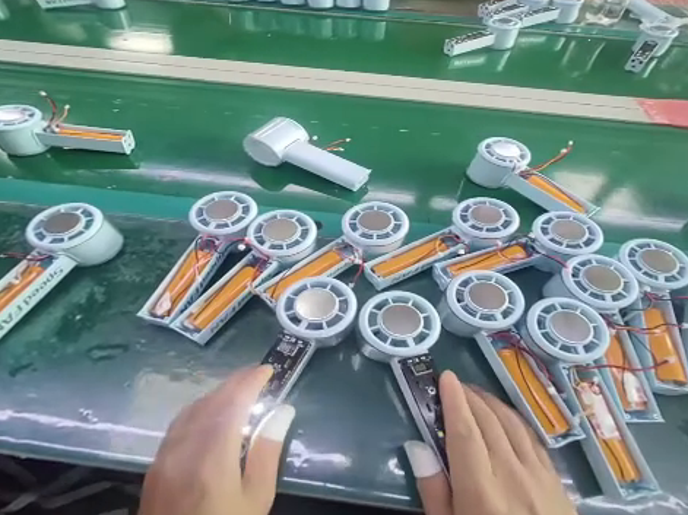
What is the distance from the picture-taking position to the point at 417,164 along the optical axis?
1.852ft

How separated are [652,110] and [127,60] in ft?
2.74

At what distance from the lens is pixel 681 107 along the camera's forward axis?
645mm

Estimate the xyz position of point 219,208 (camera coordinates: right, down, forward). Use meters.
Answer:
(-0.110, -0.060, 0.413)

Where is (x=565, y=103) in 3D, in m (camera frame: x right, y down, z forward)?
(0.325, -0.297, 0.619)

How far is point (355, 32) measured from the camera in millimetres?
927

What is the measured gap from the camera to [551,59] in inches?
38.79

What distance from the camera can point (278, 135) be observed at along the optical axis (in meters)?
0.51

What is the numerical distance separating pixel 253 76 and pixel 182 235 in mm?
399

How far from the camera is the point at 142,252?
1.495 feet

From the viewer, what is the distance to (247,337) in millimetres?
405

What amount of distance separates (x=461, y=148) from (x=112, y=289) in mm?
443

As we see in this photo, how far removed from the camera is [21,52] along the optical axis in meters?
0.71

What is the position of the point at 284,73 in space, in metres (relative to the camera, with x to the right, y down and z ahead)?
(-0.095, -0.384, 0.671)

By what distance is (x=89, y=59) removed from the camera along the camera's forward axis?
0.70 metres
